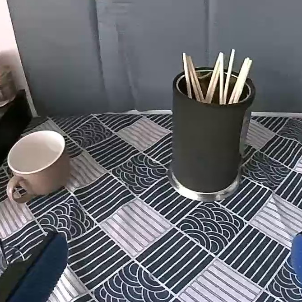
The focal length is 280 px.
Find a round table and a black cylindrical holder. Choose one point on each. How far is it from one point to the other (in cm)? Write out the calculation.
Round table: at (161, 268), depth ~ 33.2 cm
Black cylindrical holder: at (209, 140), depth ~ 35.0 cm
Difference in the image plane ~ 17.2 cm
Depth difference = 35.0 - 33.2 = 1.8 cm
Total distance = sqrt(difference in the image plane**2 + depth difference**2) = sqrt(17.2**2 + 1.8**2) = 17.3 cm
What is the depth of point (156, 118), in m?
0.570
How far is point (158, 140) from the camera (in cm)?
52.0
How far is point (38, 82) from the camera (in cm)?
53.0
